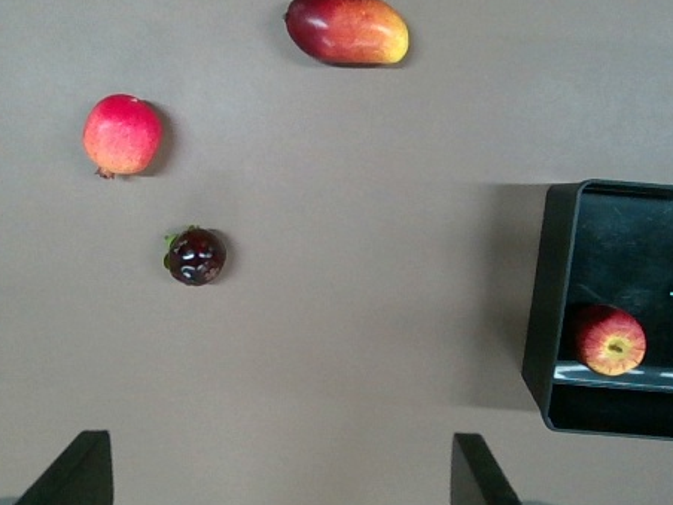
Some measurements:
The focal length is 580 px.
range to the spot at column 11, row 258 ... 25.0 in.
range to the spot at column 195, row 371 ... 26.0 in.
range to the box located at column 548, row 313 ... 22.6 in.
range to the spot at column 603, row 124 ... 24.0 in.
range to the apple located at column 611, row 340 ... 22.8 in.
range to the spot at column 3, row 212 ... 24.6 in.
depth of the spot at column 660, row 227 ... 24.7 in.
